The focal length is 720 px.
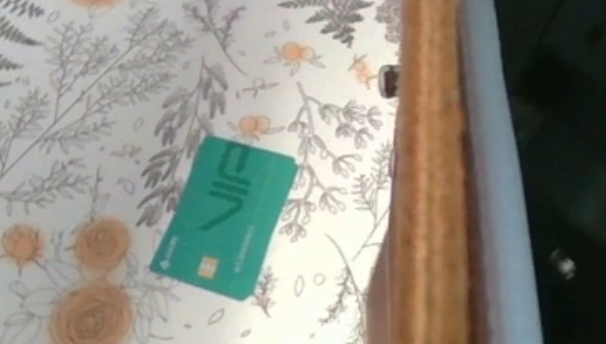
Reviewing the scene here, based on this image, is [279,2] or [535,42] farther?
[279,2]

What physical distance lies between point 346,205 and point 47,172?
6.42 inches

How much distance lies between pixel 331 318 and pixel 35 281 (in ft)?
0.496

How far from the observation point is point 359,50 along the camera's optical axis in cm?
46.0

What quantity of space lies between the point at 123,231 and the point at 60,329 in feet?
0.189

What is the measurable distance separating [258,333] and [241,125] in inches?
4.84

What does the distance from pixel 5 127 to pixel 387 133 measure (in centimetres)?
21.3

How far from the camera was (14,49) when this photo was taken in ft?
1.481

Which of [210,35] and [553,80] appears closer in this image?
[553,80]

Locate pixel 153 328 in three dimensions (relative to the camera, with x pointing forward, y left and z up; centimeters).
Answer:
(38.5, 7.4, -8.0)

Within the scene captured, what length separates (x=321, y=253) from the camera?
0.403m

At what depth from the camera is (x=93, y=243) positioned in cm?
40.3

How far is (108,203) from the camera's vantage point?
41.3 cm

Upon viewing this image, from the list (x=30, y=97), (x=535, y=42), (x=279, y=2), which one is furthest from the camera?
(x=279, y=2)

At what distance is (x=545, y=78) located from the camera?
89mm

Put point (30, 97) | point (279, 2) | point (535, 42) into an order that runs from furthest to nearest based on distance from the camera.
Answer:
point (279, 2) > point (30, 97) > point (535, 42)

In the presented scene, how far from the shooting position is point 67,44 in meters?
0.455

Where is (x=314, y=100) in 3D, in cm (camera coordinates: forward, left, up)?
(44.3, -0.9, 4.3)

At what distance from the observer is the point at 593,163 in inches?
3.12

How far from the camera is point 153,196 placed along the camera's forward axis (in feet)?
1.363

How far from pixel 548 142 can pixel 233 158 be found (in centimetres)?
34.7

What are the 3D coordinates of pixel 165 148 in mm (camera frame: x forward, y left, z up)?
(427, 76, 13)
